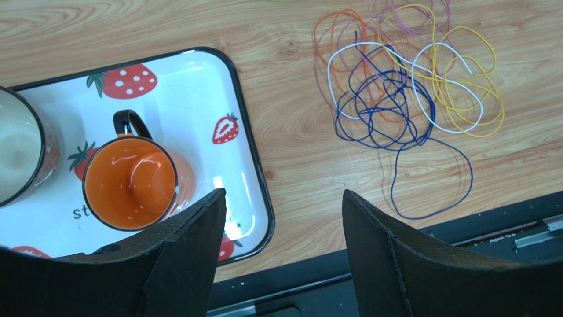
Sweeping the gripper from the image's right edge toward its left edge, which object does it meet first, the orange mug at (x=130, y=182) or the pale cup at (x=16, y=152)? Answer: the orange mug
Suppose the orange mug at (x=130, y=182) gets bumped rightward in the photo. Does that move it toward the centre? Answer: yes
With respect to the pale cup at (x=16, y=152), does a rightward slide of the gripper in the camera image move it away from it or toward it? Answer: away from it
